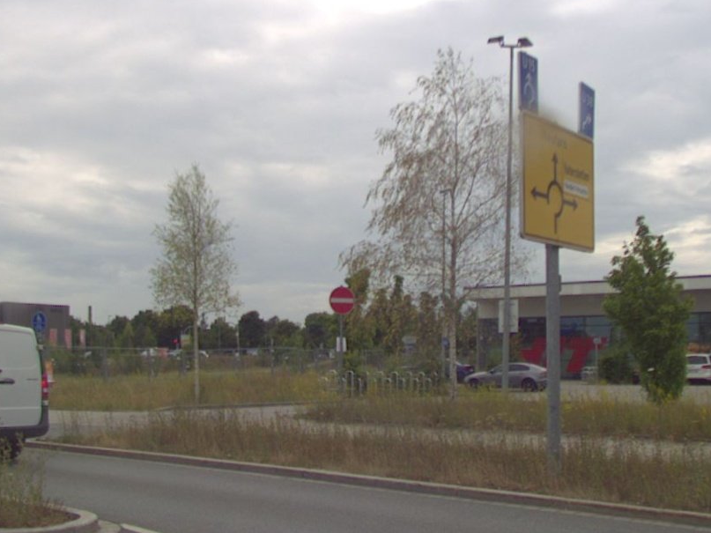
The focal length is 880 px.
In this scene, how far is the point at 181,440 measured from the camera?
1383 cm

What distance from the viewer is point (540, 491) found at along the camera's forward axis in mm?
9060

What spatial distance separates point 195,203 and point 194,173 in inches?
41.8

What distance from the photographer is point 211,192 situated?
2571 centimetres

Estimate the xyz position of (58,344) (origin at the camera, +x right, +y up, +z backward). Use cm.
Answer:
(-401, -101, -1161)

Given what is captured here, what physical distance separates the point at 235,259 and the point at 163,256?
7.25 feet

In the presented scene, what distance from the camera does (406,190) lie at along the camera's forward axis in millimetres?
20191

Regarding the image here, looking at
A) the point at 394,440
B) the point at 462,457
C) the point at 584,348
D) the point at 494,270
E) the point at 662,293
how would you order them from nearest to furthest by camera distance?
1. the point at 462,457
2. the point at 394,440
3. the point at 494,270
4. the point at 662,293
5. the point at 584,348

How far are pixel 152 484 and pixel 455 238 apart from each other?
11379mm

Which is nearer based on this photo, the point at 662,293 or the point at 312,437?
the point at 312,437

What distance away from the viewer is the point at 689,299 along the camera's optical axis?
2254 centimetres

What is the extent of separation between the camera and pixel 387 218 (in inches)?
727

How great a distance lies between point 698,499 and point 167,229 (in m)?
19.5

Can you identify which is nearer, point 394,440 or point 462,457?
point 462,457

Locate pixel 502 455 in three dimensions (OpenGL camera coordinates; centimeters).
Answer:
(175, -219, -1048)

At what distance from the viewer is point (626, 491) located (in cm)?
871

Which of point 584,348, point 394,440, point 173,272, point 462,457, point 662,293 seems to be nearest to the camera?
point 462,457

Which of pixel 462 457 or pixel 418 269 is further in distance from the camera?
pixel 418 269

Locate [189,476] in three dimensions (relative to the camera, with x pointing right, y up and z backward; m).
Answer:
(-2.06, -2.53, -10.67)

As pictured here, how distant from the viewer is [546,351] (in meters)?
60.4

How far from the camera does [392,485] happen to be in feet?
31.9

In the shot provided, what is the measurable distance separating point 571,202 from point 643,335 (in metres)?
12.3

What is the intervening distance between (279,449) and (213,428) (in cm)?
201
